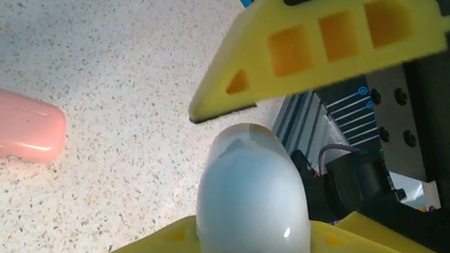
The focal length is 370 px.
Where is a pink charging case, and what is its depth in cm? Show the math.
Location: (14, 126)
Endpoints: (11, 156), (20, 94)
Apparent size = √((20 - 11)² + (156 - 94)²) = 63 px
Physical size ≈ 4.3 cm
Distance = focal length · physical size / apparent size = 370 · 4.3 / 63 = 25.3 cm
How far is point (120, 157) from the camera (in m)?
0.318
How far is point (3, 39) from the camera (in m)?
0.274
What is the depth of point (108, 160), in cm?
30.8
